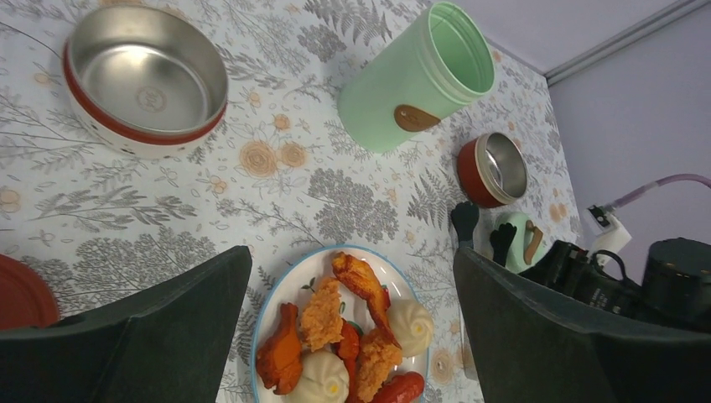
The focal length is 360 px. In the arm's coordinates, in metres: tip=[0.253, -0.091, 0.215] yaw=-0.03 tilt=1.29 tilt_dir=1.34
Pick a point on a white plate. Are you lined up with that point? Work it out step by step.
White plate: pixel (289, 291)
Spot straight below the gripper: (216, 296)
Error right in the picture ≈ 0.063 m
Error up in the picture ≈ 0.007 m
Picture right, in the arm's axes = (cos(yaw), sin(yaw)) = (cos(-0.03), sin(-0.03)) = (1.000, -0.030)
Picture up, in the arm's axes = (-sin(yaw), cos(yaw)) = (0.030, 1.000)
Move = error right × picture right + error up × picture up = 0.063 × (1.000, -0.030) + 0.007 × (0.030, 1.000) = (0.063, 0.005) m
Target = tip + move = (0.253, -0.091) + (0.063, 0.005) = (0.316, -0.086) m
Distance to move = √(0.063² + 0.005²) = 0.063 m
Lined up (within 0.02 m)? 0.063 ≥ 0.02, so no
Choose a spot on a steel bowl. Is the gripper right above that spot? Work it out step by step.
Steel bowl: pixel (144, 70)
Spot straight below the gripper: (216, 296)
Error right in the picture ≈ -0.091 m
Error up in the picture ≈ 0.190 m
Picture right, in the arm's axes = (cos(yaw), sin(yaw)) = (cos(-0.03), sin(-0.03)) = (1.000, -0.030)
Picture up, in the arm's axes = (-sin(yaw), cos(yaw)) = (0.030, 1.000)
Move = error right × picture right + error up × picture up = -0.091 × (1.000, -0.030) + 0.190 × (0.030, 1.000) = (-0.085, 0.193) m
Target = tip + move = (0.253, -0.091) + (-0.085, 0.193) = (0.168, 0.102) m
Distance to move = √((-0.085)² + 0.193²) = 0.211 m
Lined up (within 0.02 m)? 0.211 ≥ 0.02, so no
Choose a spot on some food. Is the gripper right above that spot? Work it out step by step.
Food: pixel (280, 367)
Spot straight below the gripper: (216, 296)
Error right in the picture ≈ 0.047 m
Error up in the picture ≈ -0.056 m
Picture right, in the arm's axes = (cos(yaw), sin(yaw)) = (cos(-0.03), sin(-0.03)) = (1.000, -0.030)
Picture up, in the arm's axes = (-sin(yaw), cos(yaw)) = (0.030, 1.000)
Move = error right × picture right + error up × picture up = 0.047 × (1.000, -0.030) + (-0.056) × (0.030, 1.000) = (0.045, -0.057) m
Target = tip + move = (0.253, -0.091) + (0.045, -0.057) = (0.298, -0.148) m
Distance to move = √(0.045² + (-0.057)²) = 0.073 m
Lined up (within 0.02 m)? 0.073 ≥ 0.02, so no
